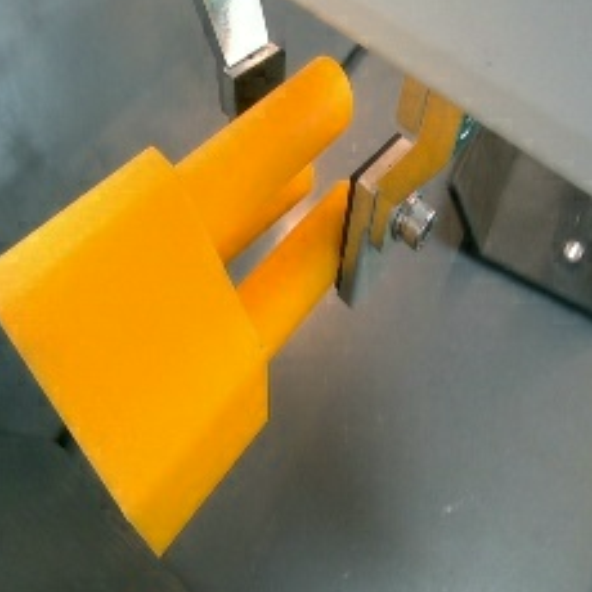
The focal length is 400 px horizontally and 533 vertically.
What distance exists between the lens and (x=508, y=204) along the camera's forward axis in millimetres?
267

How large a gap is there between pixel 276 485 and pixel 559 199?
0.23m

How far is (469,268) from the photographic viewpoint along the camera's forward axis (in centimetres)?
25.2

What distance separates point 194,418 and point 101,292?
2.8 centimetres

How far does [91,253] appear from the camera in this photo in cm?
7.9

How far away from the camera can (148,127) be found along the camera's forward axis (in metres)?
0.24

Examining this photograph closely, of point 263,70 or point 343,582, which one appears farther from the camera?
point 343,582

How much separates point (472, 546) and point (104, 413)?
167 mm

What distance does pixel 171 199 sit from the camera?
0.09m

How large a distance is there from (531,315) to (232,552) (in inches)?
7.47

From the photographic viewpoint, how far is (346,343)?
0.749ft

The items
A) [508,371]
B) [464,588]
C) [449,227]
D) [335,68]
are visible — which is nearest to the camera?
[335,68]

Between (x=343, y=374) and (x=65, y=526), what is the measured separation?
14.0cm

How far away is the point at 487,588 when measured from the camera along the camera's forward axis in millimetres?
171

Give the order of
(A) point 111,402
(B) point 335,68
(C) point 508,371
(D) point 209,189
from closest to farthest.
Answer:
1. (A) point 111,402
2. (D) point 209,189
3. (B) point 335,68
4. (C) point 508,371

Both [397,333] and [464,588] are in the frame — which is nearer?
[464,588]

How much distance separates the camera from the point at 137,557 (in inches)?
6.48

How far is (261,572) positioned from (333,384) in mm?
78

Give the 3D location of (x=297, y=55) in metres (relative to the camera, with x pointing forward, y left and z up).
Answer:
(0.317, -0.001, 0.141)

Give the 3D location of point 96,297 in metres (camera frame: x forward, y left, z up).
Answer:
(0.078, 0.040, 0.000)

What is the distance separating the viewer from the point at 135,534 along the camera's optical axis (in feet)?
0.57

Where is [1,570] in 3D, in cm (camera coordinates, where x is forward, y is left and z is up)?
(13.1, 10.1, -7.0)

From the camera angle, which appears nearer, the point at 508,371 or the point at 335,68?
the point at 335,68
